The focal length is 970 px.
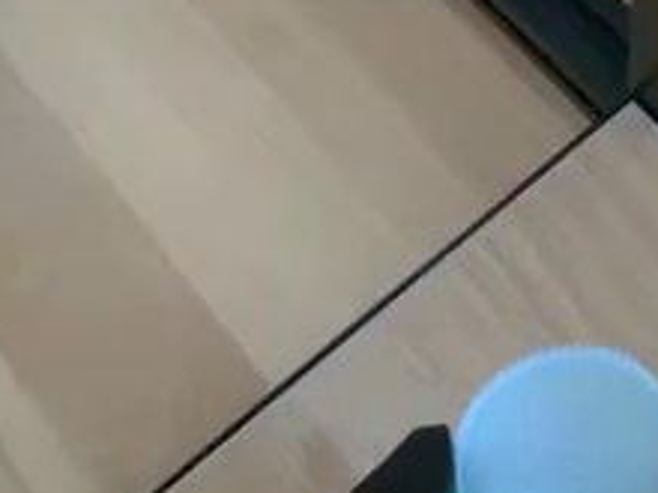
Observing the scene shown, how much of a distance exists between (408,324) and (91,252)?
0.11 metres

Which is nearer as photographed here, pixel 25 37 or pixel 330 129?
pixel 330 129

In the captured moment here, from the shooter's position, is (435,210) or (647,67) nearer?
(647,67)

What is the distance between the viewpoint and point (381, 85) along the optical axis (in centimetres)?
23.6

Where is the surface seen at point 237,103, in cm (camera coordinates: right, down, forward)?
(-2.1, -3.5, 24.9)

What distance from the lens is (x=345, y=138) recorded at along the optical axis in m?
0.23

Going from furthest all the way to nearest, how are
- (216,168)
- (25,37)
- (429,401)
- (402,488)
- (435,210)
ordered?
(25,37) → (216,168) → (435,210) → (429,401) → (402,488)

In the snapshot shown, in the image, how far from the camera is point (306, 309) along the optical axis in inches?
8.85

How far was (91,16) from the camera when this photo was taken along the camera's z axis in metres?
0.27

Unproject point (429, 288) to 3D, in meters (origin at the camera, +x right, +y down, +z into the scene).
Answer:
(0.018, 0.008, 0.172)

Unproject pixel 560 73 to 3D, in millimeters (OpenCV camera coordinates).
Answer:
(53, -39, 217)

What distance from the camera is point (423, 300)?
17.2cm

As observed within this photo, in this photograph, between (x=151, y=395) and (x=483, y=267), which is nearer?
(x=483, y=267)

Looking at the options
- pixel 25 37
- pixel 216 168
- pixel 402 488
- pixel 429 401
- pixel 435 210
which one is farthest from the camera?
pixel 25 37

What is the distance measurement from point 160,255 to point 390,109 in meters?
0.07

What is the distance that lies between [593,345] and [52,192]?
15.4 centimetres

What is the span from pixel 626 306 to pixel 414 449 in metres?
0.08

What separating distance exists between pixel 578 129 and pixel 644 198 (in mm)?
51

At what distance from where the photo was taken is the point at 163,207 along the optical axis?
0.25 meters

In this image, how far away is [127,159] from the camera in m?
0.26

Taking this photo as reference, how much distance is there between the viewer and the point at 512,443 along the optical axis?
0.320 ft

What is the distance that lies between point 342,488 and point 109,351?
0.304 feet

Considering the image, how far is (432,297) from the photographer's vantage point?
0.17 metres
